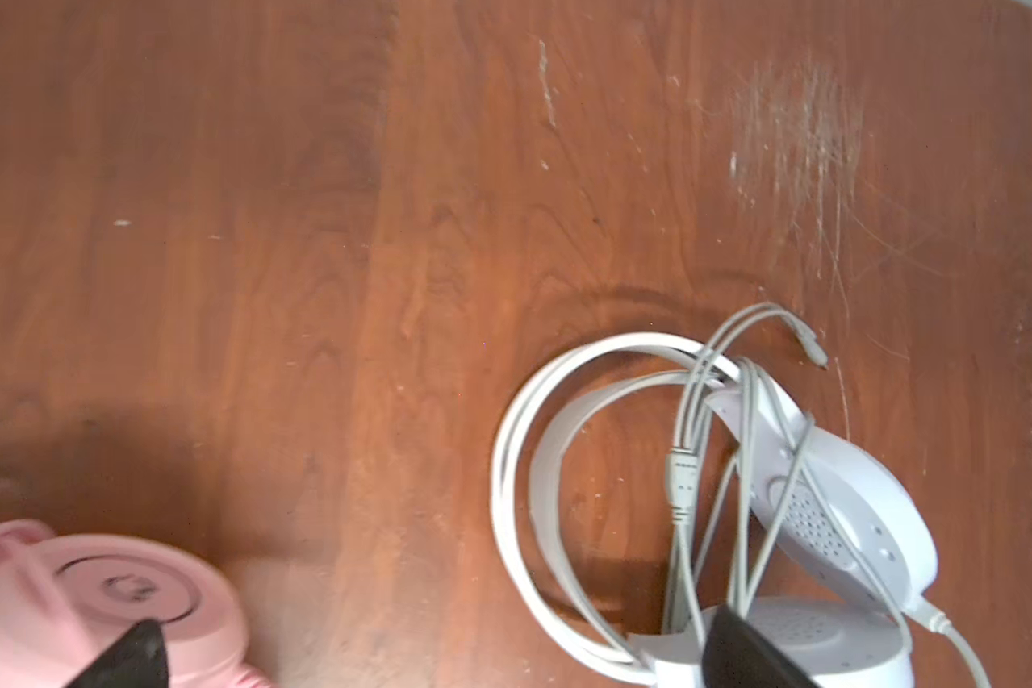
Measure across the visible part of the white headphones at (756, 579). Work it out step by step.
Real span ≈ 16.8 cm
Opposite edges: (598, 672), (906, 492)
Span in pixels = √((906 − 598)² + (672 − 492)²) = 357 px
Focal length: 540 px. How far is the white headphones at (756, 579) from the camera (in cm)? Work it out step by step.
Depth = focal length × real span / span in pixels = 540 × 16.8 / 357 = 25.4 cm
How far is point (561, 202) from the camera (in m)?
0.337
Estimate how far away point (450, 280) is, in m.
0.314
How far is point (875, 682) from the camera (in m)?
0.249
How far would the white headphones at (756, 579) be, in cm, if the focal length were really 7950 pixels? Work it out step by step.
Depth = focal length × real span / span in pixels = 7950 × 16.8 / 357 = 374.1 cm
